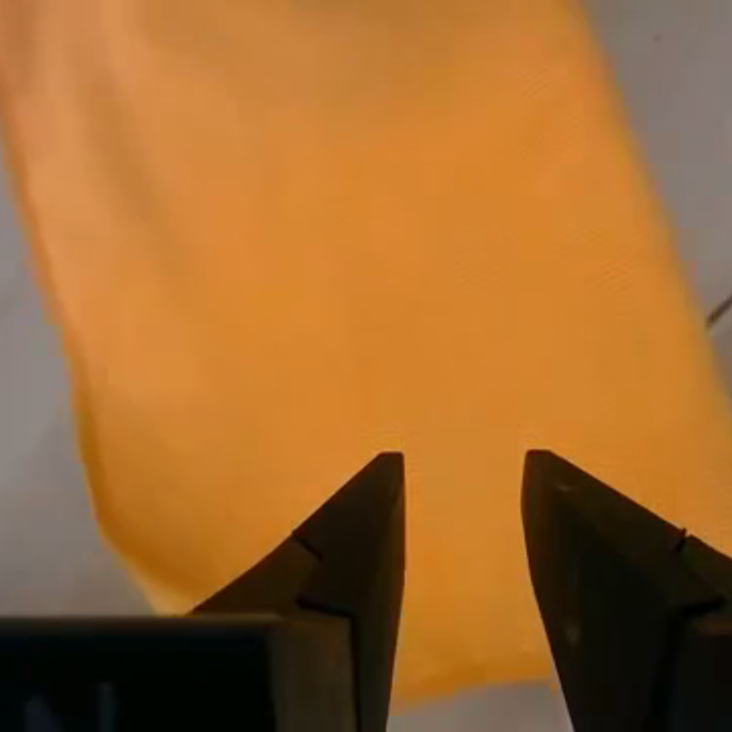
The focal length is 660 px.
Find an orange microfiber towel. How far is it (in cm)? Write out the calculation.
Pixel: (358, 263)
Edge pixels: (76, 385), (665, 233)
Apparent size = sqrt((665 - 76)^2 + (385 - 233)^2) = 608 px
Actual size ≈ 19.4 cm
Depth = focal length * actual size / apparent size = 660 * 19.4 / 608 = 21.1 cm
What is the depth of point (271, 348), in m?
0.21
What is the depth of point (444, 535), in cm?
19.0
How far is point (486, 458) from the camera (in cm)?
18.9
